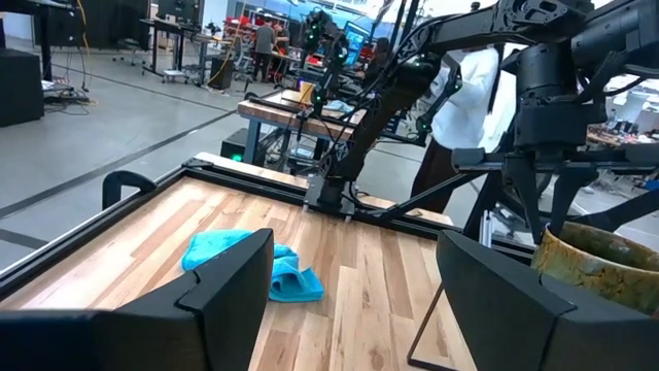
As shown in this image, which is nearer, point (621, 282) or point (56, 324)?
point (56, 324)

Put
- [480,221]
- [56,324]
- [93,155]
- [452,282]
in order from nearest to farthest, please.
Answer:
[56,324]
[452,282]
[480,221]
[93,155]

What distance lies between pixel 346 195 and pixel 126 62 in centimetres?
637.5

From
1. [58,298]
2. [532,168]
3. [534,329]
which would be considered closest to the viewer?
[534,329]

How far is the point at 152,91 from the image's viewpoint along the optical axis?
483.9cm

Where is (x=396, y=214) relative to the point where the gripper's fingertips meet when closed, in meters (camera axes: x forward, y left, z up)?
(0.734, -0.155, -0.048)

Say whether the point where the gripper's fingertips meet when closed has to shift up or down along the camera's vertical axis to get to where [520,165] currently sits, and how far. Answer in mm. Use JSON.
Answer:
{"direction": "up", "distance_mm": 44}

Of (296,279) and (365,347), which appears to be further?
(296,279)

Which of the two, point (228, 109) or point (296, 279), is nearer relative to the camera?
point (296, 279)

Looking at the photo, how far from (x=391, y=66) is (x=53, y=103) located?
4.249m

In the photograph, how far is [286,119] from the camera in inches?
69.55

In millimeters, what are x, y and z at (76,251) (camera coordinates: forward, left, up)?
(505, 390, -97)

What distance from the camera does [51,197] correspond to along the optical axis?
2047 mm

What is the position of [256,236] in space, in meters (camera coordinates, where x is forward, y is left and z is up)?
(0.098, 0.022, -0.014)

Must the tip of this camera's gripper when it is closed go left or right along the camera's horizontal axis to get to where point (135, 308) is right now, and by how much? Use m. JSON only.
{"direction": "left", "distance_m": 0.045}

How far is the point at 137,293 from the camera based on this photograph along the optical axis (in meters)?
0.463

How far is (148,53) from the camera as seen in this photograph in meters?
5.671

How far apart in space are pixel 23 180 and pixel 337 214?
94.09 inches

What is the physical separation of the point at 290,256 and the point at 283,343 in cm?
15.1

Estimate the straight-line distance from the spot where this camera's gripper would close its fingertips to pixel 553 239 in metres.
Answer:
0.280

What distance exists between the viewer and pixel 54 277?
451 millimetres

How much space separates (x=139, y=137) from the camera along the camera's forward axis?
323.1 centimetres

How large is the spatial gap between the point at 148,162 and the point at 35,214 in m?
1.015

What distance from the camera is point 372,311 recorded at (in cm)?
54.8

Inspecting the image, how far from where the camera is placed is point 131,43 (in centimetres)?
543.5

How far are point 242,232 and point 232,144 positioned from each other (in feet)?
6.498

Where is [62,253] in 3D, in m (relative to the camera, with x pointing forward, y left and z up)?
(0.486, 0.397, -0.095)
